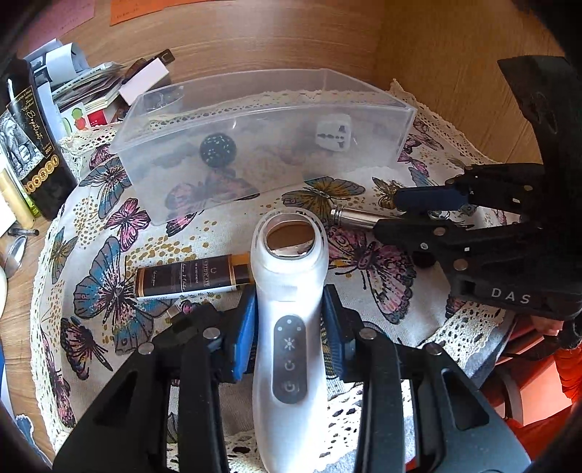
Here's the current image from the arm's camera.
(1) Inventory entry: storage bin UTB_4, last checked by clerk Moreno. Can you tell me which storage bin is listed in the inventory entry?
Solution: UTB_4
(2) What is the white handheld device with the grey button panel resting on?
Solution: It is on a table covered by a patterned cloth with lacy edges.
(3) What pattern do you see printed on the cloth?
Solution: The cloth is printed with colorful butterflies.
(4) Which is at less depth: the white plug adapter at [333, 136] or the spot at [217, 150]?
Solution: The spot at [217, 150].
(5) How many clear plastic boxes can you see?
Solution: I can see one clear plastic box.
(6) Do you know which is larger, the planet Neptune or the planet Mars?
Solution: Neptune
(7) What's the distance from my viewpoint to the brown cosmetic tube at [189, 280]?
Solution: 11.7 centimeters.
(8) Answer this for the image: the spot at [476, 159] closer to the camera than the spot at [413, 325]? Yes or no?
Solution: No.
